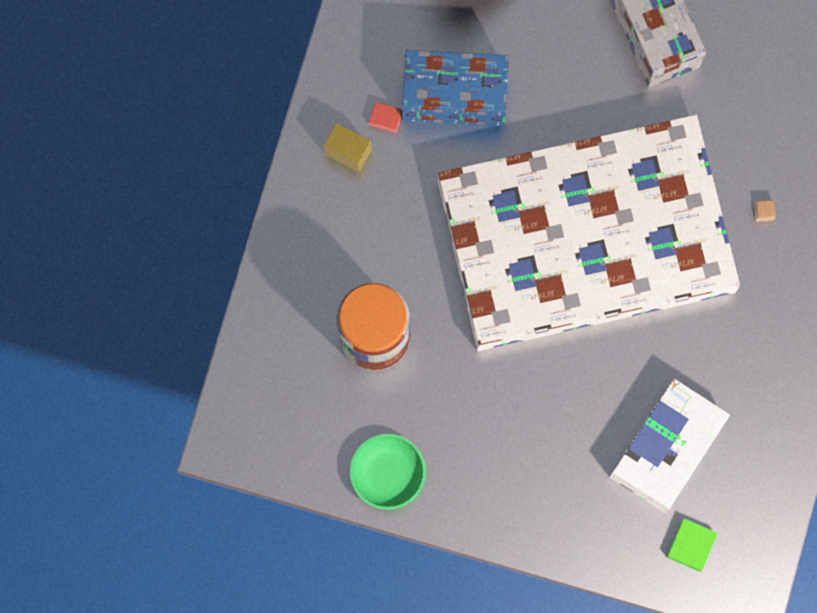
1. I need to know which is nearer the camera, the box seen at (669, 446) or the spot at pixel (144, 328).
box seen at (669, 446)
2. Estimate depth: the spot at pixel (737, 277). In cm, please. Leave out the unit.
294
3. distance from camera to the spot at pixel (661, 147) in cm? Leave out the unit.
296
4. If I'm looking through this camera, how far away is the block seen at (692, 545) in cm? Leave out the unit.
291
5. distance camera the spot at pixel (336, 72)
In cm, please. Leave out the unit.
304
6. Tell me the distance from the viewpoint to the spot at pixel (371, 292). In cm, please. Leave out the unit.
284
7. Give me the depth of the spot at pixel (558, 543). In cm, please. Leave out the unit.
294
